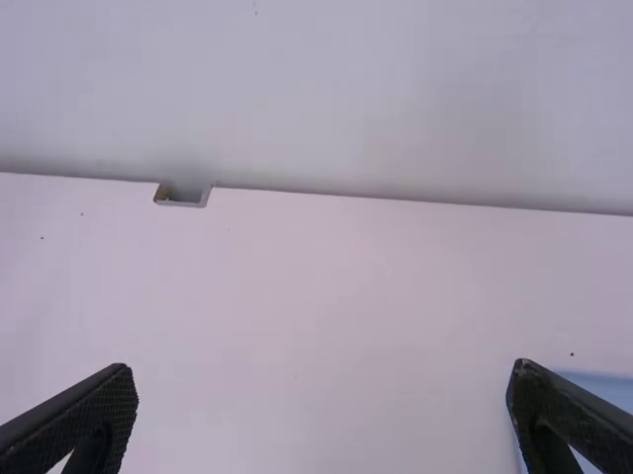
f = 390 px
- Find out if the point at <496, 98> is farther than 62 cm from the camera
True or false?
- False
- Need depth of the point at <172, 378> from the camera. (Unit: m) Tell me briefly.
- The point at <172, 378> has a depth from the camera of 0.35 m.
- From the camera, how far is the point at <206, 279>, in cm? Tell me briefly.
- The point at <206, 279> appears at a camera distance of 40 cm.
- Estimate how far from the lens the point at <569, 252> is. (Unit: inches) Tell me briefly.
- The camera sees the point at <569, 252> at a depth of 16 in.
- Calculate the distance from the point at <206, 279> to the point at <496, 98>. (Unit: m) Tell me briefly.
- The estimated distance from the point at <496, 98> to the point at <206, 279> is 0.33 m.
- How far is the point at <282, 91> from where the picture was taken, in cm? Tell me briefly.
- In this image, the depth of the point at <282, 91> is roughly 37 cm.
